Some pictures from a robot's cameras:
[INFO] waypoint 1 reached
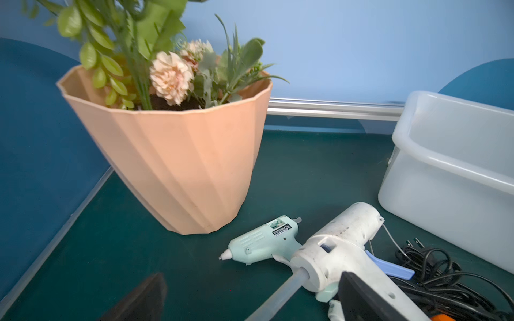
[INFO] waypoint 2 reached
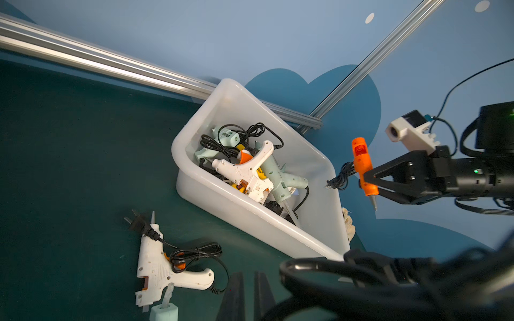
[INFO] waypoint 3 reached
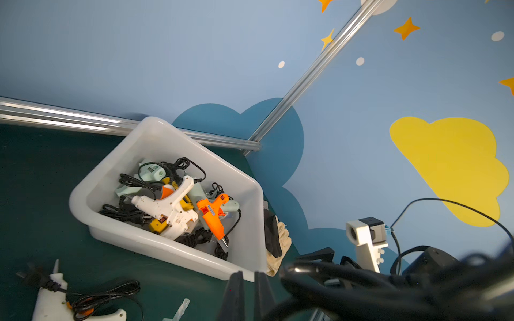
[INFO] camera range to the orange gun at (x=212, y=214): 17.1 inches
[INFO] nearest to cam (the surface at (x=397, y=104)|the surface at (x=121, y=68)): the surface at (x=121, y=68)
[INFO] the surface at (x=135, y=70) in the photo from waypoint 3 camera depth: 16.0 inches
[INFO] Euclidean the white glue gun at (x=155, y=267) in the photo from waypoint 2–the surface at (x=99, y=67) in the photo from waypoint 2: 12.7 inches
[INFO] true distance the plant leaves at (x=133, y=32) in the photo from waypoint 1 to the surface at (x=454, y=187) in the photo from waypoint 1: 14.2 inches
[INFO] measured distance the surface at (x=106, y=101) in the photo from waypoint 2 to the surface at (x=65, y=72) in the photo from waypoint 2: 2.8 inches
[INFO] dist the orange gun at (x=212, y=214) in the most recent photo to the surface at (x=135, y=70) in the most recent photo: 13.9 inches
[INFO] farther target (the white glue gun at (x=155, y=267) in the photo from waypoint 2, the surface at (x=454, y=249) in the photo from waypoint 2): the surface at (x=454, y=249) in the photo from waypoint 2
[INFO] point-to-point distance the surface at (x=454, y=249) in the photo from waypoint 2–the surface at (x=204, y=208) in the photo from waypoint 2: 29.3 inches
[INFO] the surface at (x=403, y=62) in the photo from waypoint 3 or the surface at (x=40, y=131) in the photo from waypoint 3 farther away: the surface at (x=403, y=62) in the photo from waypoint 3
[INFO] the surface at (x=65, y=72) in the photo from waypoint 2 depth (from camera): 12.6 inches
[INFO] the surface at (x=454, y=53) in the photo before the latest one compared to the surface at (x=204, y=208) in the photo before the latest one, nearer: the surface at (x=204, y=208) in the photo before the latest one
